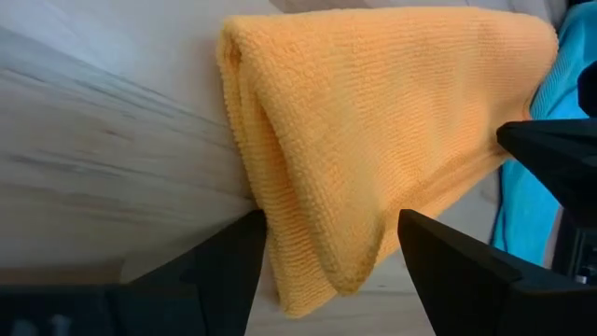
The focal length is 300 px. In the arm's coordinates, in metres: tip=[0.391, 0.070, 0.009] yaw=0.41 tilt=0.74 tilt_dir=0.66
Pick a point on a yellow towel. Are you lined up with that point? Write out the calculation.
Yellow towel: at (374, 93)
Spot straight below the gripper: (329, 223)
Offset right in the image ~ 0.011 m
Offset up in the image ~ 0.046 m
Image right, in the arm's axes = (cos(yaw), sin(yaw)) = (cos(0.41), sin(0.41)) = (0.917, 0.399)
Image up, in the arm's axes = (-sin(yaw), cos(yaw)) = (-0.399, 0.917)
Move = offset right * image right + offset up * image up = 0.011 * (0.917, 0.399) + 0.046 * (-0.399, 0.917) = (-0.008, 0.047) m
New position = tip + move = (0.391, 0.070) + (-0.008, 0.047) = (0.383, 0.117) m
Distance to move = sqrt((-0.008)**2 + 0.047**2) = 0.048 m
Lined up (within 0.02 m)? 0.048 >= 0.02, so no
